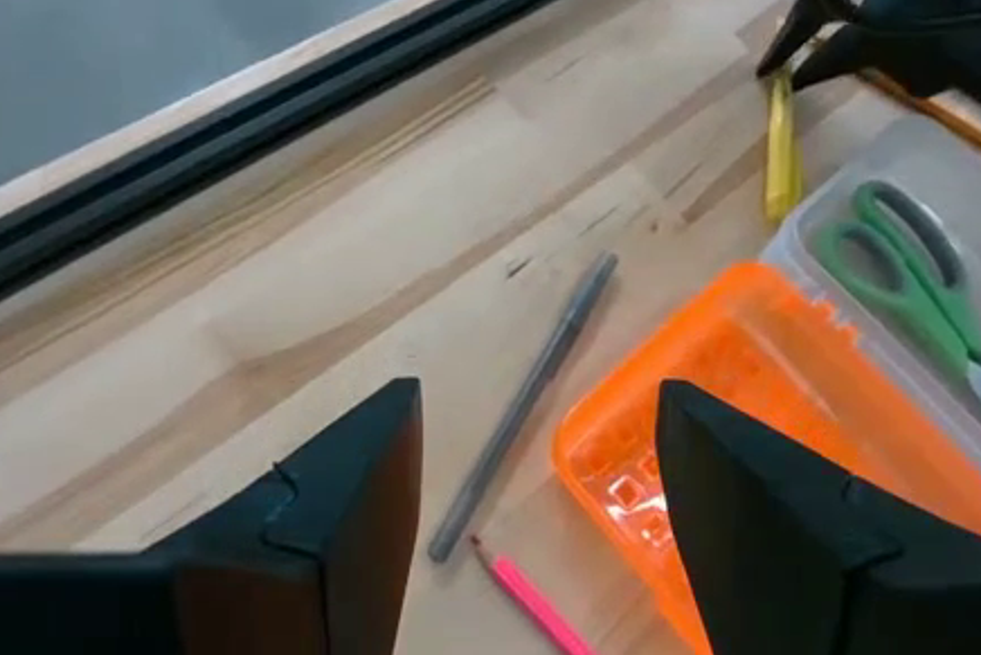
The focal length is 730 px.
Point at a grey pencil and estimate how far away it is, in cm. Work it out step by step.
Position in the image: (525, 410)
Edge pixels: (434, 558), (611, 255)
Span in the image = √((611 - 434)² + (558 - 255)²) = 351 px
Physical span ≈ 15.3 cm
Depth = focal length · physical span / span in the image = 730 · 15.3 / 351 = 31.8 cm
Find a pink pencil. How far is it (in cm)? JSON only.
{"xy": [545, 613], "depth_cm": 26.8}
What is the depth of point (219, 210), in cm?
31.1
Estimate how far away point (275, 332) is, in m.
0.295
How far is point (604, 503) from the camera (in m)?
0.287
